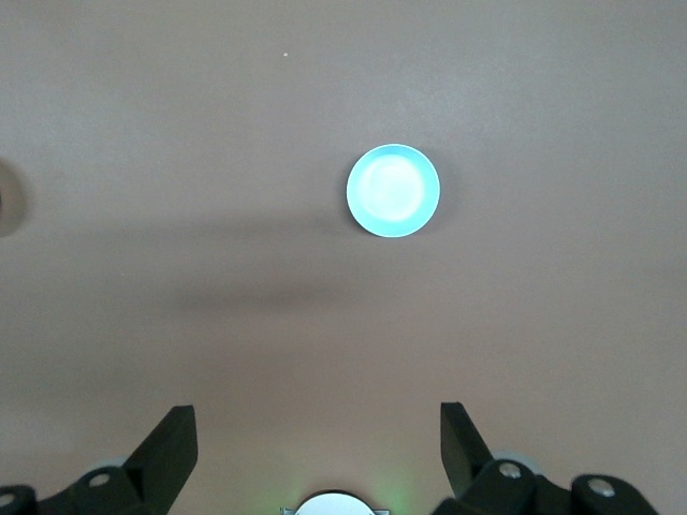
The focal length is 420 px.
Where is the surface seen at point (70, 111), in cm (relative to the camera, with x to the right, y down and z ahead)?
(-38.6, -20.8, 57.6)

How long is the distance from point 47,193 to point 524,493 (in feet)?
2.359

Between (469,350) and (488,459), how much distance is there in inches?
21.63

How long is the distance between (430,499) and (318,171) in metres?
0.580

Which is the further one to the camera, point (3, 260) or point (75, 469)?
point (75, 469)

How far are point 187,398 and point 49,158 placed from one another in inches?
16.54

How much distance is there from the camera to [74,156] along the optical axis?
23.29 inches

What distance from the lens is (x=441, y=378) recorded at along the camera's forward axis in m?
0.649

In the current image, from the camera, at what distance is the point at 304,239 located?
0.606 m

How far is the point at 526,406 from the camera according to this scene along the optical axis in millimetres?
654

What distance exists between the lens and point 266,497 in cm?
72.2

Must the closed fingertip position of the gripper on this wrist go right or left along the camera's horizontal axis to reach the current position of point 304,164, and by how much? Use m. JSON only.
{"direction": "left", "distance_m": 0.048}

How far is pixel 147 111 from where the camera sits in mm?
571

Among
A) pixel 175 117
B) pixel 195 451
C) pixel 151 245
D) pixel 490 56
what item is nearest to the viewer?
pixel 195 451

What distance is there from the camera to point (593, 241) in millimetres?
586

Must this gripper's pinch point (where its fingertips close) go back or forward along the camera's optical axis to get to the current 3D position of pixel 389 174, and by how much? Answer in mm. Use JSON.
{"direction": "forward", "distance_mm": 406}

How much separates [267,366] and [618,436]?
0.573m

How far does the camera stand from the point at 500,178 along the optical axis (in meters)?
0.571

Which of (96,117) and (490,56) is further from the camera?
(96,117)

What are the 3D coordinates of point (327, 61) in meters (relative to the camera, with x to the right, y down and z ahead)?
(-0.024, -0.260, 0.545)

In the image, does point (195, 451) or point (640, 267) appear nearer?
point (195, 451)

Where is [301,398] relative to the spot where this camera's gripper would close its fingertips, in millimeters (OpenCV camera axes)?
(-62, 166, 507)

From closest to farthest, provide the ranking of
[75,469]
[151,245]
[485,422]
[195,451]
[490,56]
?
[195,451] → [490,56] → [151,245] → [485,422] → [75,469]

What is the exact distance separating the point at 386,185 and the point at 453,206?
0.099 meters

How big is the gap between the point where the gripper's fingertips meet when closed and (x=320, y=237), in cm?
45.0

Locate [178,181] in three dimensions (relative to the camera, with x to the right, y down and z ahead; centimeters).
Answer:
(-24.0, -11.1, 59.3)

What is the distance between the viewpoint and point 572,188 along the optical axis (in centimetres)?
56.9
